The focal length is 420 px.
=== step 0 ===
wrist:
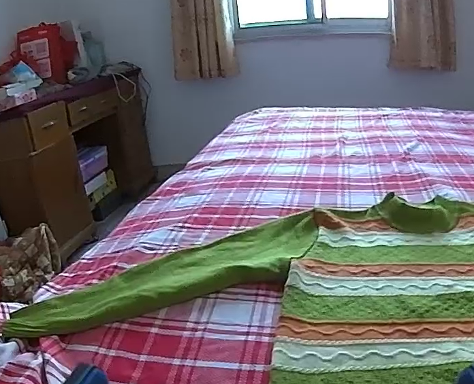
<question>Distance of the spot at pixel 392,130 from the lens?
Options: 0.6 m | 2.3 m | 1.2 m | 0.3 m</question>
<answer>1.2 m</answer>
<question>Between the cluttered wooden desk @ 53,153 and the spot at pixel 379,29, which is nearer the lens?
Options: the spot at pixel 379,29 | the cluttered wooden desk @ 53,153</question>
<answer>the cluttered wooden desk @ 53,153</answer>
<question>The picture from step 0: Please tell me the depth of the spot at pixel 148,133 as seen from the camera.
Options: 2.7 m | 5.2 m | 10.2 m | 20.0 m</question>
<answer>2.7 m</answer>
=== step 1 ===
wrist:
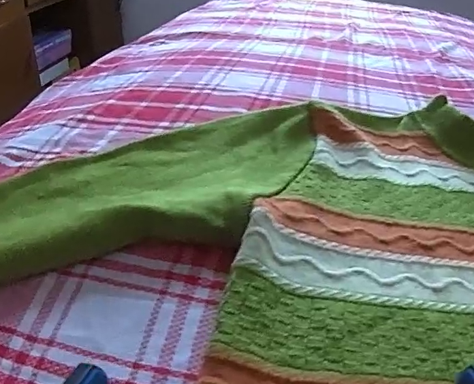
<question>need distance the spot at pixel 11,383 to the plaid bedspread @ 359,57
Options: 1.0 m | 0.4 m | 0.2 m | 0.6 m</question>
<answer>0.6 m</answer>
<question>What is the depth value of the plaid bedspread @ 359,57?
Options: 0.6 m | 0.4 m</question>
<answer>0.6 m</answer>
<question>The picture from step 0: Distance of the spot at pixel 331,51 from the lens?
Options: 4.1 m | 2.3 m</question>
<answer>2.3 m</answer>
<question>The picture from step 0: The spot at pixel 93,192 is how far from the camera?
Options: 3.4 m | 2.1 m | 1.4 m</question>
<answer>2.1 m</answer>
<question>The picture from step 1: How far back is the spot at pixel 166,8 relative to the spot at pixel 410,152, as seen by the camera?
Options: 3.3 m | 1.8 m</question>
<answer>1.8 m</answer>
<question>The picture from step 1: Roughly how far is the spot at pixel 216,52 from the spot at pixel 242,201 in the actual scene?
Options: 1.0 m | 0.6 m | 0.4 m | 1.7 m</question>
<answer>0.4 m</answer>
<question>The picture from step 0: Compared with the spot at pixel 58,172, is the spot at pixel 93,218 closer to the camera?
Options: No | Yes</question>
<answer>No</answer>
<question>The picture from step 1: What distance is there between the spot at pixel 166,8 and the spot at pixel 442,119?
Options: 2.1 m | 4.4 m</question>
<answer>2.1 m</answer>
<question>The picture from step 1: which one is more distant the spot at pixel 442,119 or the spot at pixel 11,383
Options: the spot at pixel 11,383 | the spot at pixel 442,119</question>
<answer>the spot at pixel 442,119</answer>
